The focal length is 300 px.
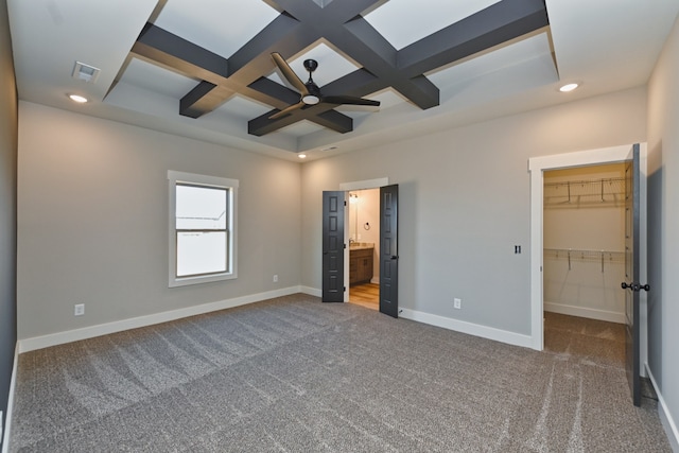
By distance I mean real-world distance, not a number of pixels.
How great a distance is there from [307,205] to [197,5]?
13.4 feet

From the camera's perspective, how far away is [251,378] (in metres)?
2.79

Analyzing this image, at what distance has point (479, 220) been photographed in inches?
155

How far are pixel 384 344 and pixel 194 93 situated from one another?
381cm

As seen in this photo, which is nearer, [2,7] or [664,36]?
[2,7]

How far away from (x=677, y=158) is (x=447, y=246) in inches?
96.7

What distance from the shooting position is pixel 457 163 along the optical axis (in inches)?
163

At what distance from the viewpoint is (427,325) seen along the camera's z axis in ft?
14.2

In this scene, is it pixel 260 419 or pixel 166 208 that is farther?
pixel 166 208

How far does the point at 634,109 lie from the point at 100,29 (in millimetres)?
4672

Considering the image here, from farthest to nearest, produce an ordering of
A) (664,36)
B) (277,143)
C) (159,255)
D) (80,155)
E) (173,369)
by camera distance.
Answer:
(277,143) > (159,255) > (80,155) > (173,369) > (664,36)

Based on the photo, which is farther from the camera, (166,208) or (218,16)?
(166,208)

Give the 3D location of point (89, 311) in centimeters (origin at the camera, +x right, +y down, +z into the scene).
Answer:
(-311, 106, 376)

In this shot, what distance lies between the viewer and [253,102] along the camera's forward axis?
4105 mm

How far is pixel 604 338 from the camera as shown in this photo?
3738mm

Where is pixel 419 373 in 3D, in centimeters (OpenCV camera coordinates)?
(76, 141, 288)

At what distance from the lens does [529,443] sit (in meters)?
1.96

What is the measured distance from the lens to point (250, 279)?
5.46 m

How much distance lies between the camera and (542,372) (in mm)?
2900

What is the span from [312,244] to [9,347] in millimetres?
4341

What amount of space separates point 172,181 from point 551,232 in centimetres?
609

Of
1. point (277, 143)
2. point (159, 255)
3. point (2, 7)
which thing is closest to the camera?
point (2, 7)

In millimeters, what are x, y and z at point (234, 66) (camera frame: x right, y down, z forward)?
(-1031, -1581, 2977)
